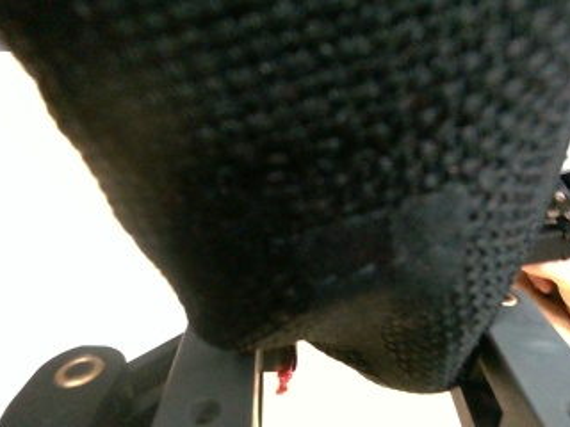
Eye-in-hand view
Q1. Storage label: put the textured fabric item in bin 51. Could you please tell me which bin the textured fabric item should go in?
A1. The textured fabric item should go in bin 51.

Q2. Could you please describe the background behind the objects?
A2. A plain, bright white background

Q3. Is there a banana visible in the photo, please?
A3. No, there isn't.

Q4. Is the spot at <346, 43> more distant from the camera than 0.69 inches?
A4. yes

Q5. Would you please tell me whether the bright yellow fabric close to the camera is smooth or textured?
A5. The fabric is black, not yellow, and textured.

